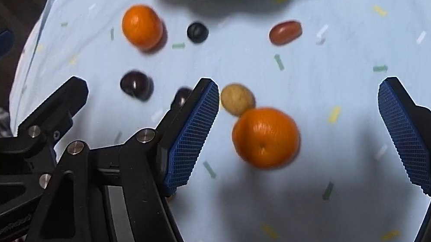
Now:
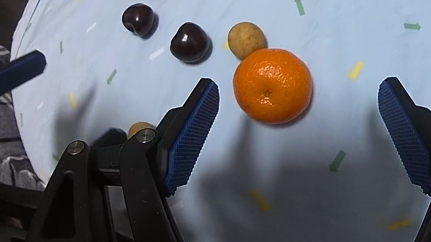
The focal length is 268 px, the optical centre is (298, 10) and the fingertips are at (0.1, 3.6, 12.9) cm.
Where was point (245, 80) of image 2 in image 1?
[243, 136]
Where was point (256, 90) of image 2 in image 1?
[254, 144]
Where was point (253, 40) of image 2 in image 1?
[244, 100]
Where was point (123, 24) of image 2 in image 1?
[122, 90]
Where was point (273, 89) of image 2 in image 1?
[268, 143]
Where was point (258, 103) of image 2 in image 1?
[256, 155]
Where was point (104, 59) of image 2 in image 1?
[108, 122]
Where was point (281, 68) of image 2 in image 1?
[272, 124]
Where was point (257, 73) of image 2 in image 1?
[252, 130]
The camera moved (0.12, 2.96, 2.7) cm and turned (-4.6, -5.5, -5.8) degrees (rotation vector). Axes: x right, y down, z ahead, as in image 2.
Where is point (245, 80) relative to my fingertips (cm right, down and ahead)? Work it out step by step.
Same point in image 1: (243, 136)
Lens distortion: too large to triangulate
Depth ~ 14.9 cm
Right of the camera ~ -3.0 cm
Down from the camera ~ 4.1 cm
Offset = (right, down, depth) - fingertips = (-3.0, 4.1, 14.9) - (0.1, 3.6, 12.9) = (-3.1, 0.5, 2.0) cm
Between the fingers? no
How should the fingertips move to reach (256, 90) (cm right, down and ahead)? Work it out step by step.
Same point in image 1: (254, 144)
Lens distortion: too large to triangulate
Depth ~ 14.5 cm
Right of the camera ~ -2.3 cm
Down from the camera ~ 4.5 cm
Offset = (right, down, depth) - fingertips = (-2.3, 4.5, 14.5) - (0.1, 3.6, 12.9) = (-2.4, 0.9, 1.6) cm
Between the fingers? maybe
